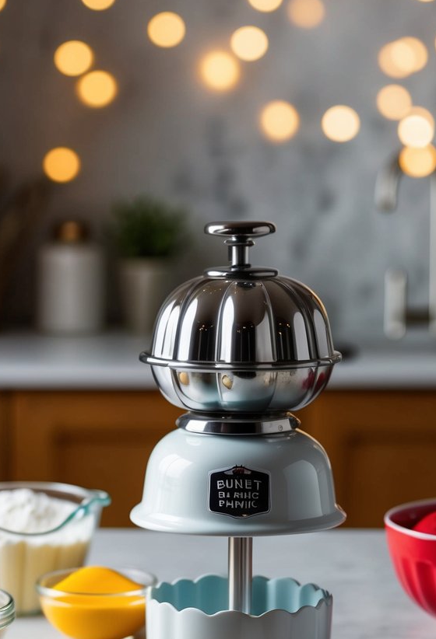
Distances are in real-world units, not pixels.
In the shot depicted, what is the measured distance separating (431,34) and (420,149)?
0.94 feet

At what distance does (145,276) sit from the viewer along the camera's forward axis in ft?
9.58

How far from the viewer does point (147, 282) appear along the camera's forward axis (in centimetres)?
292

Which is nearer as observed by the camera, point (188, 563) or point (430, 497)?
point (188, 563)

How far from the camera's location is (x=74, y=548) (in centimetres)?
118

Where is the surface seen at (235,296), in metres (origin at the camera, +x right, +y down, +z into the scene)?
(0.01, -0.02, 0.92)

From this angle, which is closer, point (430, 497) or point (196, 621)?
point (196, 621)

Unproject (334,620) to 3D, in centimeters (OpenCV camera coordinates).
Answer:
(11, 29, 113)

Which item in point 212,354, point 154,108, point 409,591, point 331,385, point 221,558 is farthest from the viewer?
point 154,108

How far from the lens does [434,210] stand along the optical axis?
9.94 ft

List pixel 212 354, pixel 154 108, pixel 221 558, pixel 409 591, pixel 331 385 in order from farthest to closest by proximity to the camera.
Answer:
pixel 154 108, pixel 331 385, pixel 221 558, pixel 409 591, pixel 212 354

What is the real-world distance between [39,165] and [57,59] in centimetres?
27

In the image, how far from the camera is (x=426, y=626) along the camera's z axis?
1.11 m

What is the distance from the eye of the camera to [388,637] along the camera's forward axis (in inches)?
42.5

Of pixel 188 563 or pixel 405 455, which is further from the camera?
pixel 405 455

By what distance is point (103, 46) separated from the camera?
304 centimetres

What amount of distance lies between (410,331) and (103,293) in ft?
2.60

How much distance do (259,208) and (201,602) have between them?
211 cm

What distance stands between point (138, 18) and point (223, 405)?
226 cm

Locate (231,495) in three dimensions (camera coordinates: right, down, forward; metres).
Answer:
(0.01, 0.13, 0.91)

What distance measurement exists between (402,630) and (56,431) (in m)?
1.45

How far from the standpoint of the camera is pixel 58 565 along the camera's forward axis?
3.84 ft

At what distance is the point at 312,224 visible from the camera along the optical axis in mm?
3066
